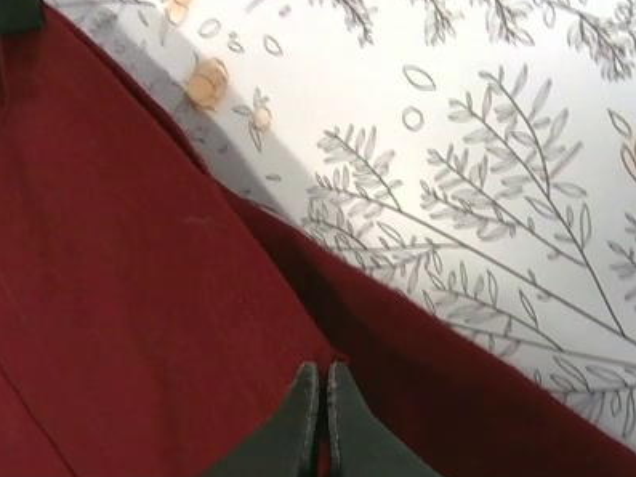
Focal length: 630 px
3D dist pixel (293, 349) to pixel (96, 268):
96 mm
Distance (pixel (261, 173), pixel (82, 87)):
82 mm
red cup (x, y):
not found
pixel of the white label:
can't see any white label
